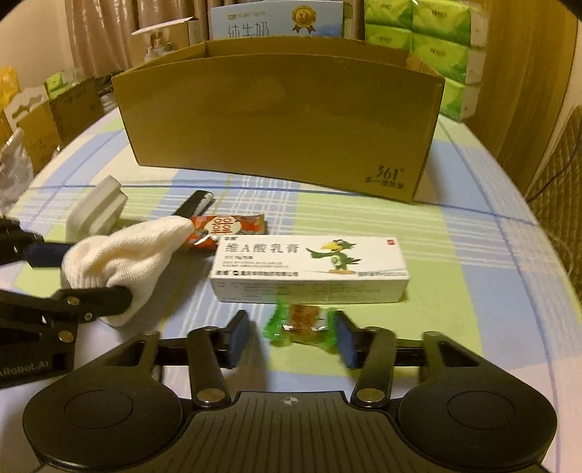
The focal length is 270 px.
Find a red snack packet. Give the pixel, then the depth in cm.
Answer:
(226, 229), 20.8 cm

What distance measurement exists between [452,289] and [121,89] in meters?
0.382

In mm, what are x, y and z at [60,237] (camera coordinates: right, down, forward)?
(-262, -16, 225)

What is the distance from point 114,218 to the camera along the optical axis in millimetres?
201

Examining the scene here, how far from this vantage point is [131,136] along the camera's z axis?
27.2cm

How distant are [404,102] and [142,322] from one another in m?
0.256

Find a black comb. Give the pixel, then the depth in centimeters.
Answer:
[196,203], 24.4 centimeters

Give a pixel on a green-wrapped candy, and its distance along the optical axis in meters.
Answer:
(301, 323), 0.156 meters

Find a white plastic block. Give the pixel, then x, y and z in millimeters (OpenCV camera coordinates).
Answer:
(98, 207), at (-157, -36, 178)

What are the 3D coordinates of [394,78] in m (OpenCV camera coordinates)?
(0.078, -0.131, 0.164)

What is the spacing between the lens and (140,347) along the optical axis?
0.078 metres

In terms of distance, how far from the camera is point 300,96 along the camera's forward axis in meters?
0.199

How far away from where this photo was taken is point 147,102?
22.9 centimetres

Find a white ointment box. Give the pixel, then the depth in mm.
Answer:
(309, 269), 168 mm

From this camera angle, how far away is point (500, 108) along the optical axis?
1.637 feet

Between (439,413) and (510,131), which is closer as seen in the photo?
(439,413)

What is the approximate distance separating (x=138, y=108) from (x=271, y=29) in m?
0.336

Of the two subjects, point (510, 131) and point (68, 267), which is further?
point (510, 131)

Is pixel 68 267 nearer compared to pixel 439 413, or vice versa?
pixel 439 413

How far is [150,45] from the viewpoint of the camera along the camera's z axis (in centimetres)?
38.0

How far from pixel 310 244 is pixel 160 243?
9.7cm

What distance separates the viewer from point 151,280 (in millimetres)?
153
